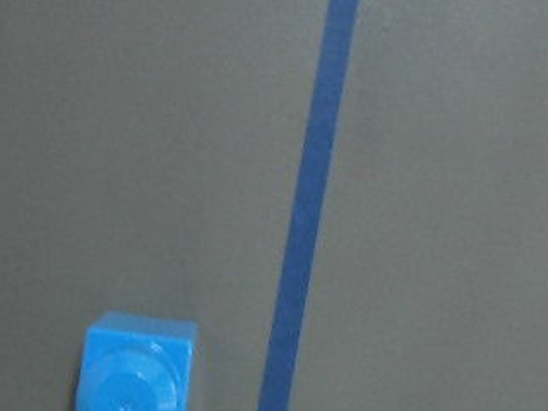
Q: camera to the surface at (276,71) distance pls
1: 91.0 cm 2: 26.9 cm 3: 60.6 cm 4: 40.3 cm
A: 2
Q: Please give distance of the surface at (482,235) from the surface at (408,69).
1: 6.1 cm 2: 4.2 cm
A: 1
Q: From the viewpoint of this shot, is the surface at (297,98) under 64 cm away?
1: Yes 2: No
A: 1
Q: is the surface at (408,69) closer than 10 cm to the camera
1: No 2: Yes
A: 1
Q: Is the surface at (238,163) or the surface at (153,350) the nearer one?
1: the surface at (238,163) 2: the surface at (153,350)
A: 2
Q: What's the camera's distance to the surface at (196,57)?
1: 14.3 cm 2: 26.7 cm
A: 2
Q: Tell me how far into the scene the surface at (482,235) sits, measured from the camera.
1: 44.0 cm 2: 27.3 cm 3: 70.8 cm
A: 2
